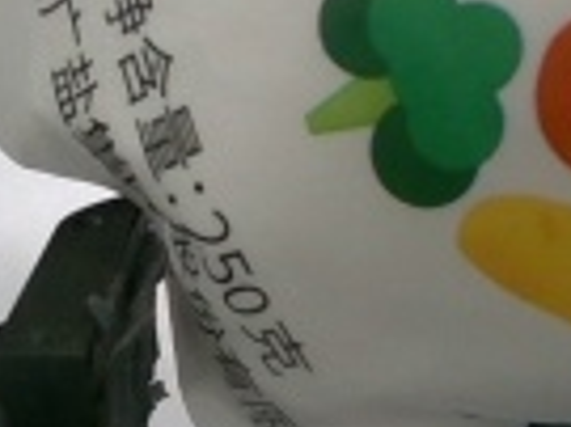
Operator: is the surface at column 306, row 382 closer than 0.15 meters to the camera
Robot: yes
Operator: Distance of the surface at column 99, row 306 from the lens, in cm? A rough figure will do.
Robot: Maybe 8 centimeters.
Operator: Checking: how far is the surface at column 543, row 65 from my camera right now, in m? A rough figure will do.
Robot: About 0.06 meters.
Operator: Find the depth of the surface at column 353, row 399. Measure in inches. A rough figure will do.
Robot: I'd say 3 inches.
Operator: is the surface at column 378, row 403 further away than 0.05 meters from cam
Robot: yes
